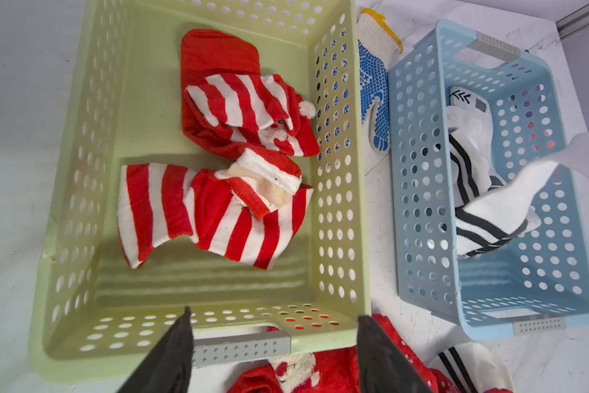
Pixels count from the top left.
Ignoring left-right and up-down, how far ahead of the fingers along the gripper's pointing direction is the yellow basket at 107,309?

90 millimeters

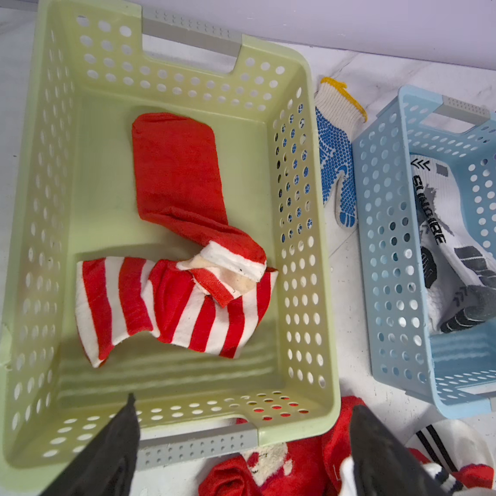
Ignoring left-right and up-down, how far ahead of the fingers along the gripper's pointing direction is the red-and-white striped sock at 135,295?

116 millimeters

